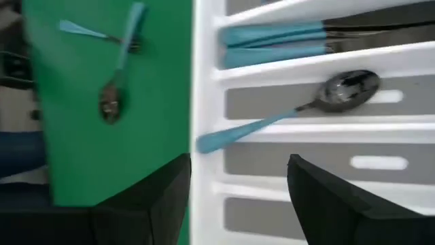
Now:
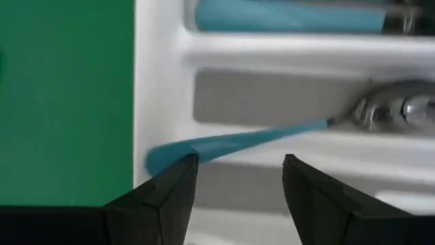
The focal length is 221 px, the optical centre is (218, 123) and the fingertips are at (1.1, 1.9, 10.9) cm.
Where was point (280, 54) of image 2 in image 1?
[269, 73]
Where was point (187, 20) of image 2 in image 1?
[219, 66]
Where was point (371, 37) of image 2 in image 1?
[319, 56]
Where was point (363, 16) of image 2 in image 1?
[312, 47]
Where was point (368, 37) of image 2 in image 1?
[317, 57]
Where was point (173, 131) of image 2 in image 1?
[212, 125]
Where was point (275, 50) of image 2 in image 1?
[266, 71]
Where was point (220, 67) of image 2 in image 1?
[238, 85]
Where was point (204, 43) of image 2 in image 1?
[229, 74]
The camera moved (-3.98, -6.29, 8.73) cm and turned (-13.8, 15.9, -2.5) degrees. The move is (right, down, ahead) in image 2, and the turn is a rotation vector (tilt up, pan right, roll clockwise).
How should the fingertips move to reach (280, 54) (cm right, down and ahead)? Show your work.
Match in image 1: (269, 73)
Lens distortion: small
With the camera's turn undone = (269, 73) rotated by (13.8, -15.9, 2.5) degrees = (212, 16)
Shift in x = 212 - 280 = -68 px
Pixels from centre = 212 - 218 = -6 px
Depth = (focal length × move right - pixels from centre × move ahead) / shift = (221 × (-3.98) - (-6) × 8.73) / (-68) = (-879.58 - (-52.38)) / (-68) = -827.2 / (-68) = 12.2 cm
Right of the camera = (x - centre x) × depth / focal length = (280 - 218) × 12.2 / 221 = 3.4 cm
Down from the camera = (y - centre y) × depth / focal length = (54 - 123) × 12.2 / 221 = -3.8 cm
Offset = (right, down, depth) - fingertips = (3.4, -3.8, 12.2) - (1.1, 1.9, 10.9) = (2.3, -5.7, 1.3) cm
Would closing now pinch that exact spot? no
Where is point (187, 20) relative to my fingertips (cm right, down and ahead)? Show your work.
Match in image 1: (219, 66)
Lens distortion: small
With the camera's turn undone = (219, 66) rotated by (13.8, -15.9, 2.5) degrees = (157, -1)
Shift in x = 157 - 187 = -30 px
Pixels from centre = 157 - 218 = -61 px
Depth = (focal length × move right - pixels from centre × move ahead) / shift = (221 × (-3.98) - (-61) × 8.73) / (-30) = (-879.58 - (-532.53)) / (-30) = -347.05 / (-30) = 11.6 cm
Right of the camera = (x - centre x) × depth / focal length = (187 - 218) × 11.6 / 221 = -1.6 cm
Down from the camera = (y - centre y) × depth / focal length = (20 - 123) × 11.6 / 221 = -5.4 cm
Offset = (right, down, depth) - fingertips = (-1.6, -5.4, 11.6) - (1.1, 1.9, 10.9) = (-2.7, -7.3, 0.7) cm
Would closing now pinch that exact spot? no
